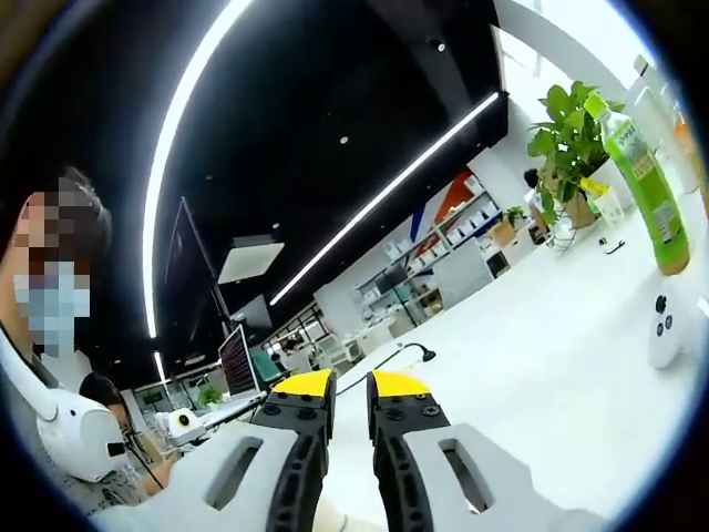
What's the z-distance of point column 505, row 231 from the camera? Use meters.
around 2.25m

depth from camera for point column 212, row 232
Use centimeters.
around 276cm

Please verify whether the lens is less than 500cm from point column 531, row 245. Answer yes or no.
yes

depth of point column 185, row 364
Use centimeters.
around 409cm

